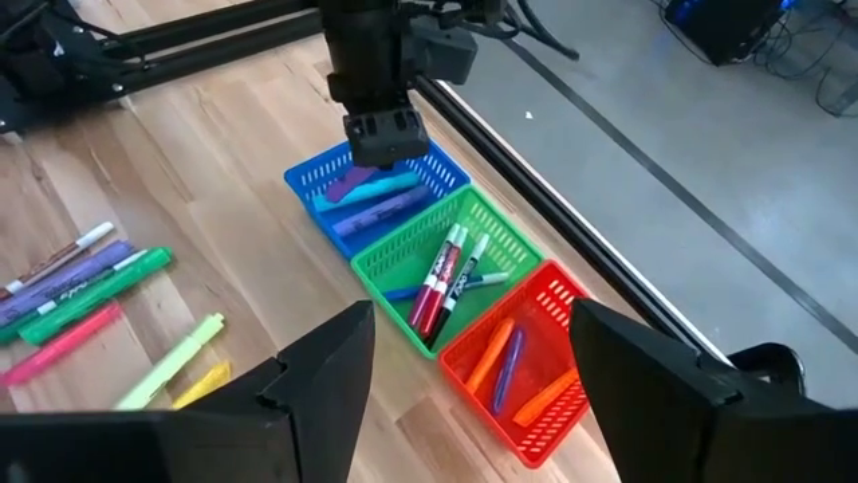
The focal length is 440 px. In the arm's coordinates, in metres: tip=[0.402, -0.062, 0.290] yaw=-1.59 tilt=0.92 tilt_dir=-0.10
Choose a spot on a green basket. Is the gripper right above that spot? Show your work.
Green basket: at (392, 266)
Where the gripper would land: (409, 455)
Gap right in the image ~ -0.024 m
Gap up in the image ~ 0.173 m
Image right, in the arm's axes = (cos(yaw), sin(yaw)) = (cos(-1.59), sin(-1.59)) = (-0.019, -1.000)
Image up, in the arm's axes = (-sin(yaw), cos(yaw)) = (1.000, -0.019)
Move = gap right * image right + gap up * image up = -0.024 * (-0.019, -1.000) + 0.173 * (1.000, -0.019) = (0.173, 0.021) m
New position = tip + move = (0.402, -0.062) + (0.173, 0.021) = (0.575, -0.041) m
Distance to move = sqrt(0.173**2 + 0.021**2) = 0.174 m
Lined up (within 0.02 m)? 0.174 >= 0.02, so no
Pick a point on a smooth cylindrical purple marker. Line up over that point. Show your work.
Smooth cylindrical purple marker: at (516, 341)
Where the gripper would land: (409, 455)
Gap right in the image ~ 0.100 m
Gap up in the image ~ 0.102 m
Image right, in the arm's axes = (cos(yaw), sin(yaw)) = (cos(-1.59), sin(-1.59)) = (-0.019, -1.000)
Image up, in the arm's axes = (-sin(yaw), cos(yaw)) = (1.000, -0.019)
Move = gap right * image right + gap up * image up = 0.100 * (-0.019, -1.000) + 0.102 * (1.000, -0.019) = (0.100, -0.102) m
New position = tip + move = (0.402, -0.062) + (0.100, -0.102) = (0.502, -0.164) m
Distance to move = sqrt(0.100**2 + (-0.102)**2) = 0.143 m
Already lined up (within 0.02 m)? 0.143 >= 0.02, so no
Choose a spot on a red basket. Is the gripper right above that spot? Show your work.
Red basket: at (538, 302)
Where the gripper would land: (409, 455)
Gap right in the image ~ 0.126 m
Gap up in the image ~ 0.143 m
Image right, in the arm's axes = (cos(yaw), sin(yaw)) = (cos(-1.59), sin(-1.59)) = (-0.019, -1.000)
Image up, in the arm's axes = (-sin(yaw), cos(yaw)) = (1.000, -0.019)
Move = gap right * image right + gap up * image up = 0.126 * (-0.019, -1.000) + 0.143 * (1.000, -0.019) = (0.141, -0.129) m
New position = tip + move = (0.402, -0.062) + (0.141, -0.129) = (0.543, -0.191) m
Distance to move = sqrt(0.141**2 + (-0.129)**2) = 0.191 m
Lined up (within 0.02 m)? 0.191 >= 0.02, so no
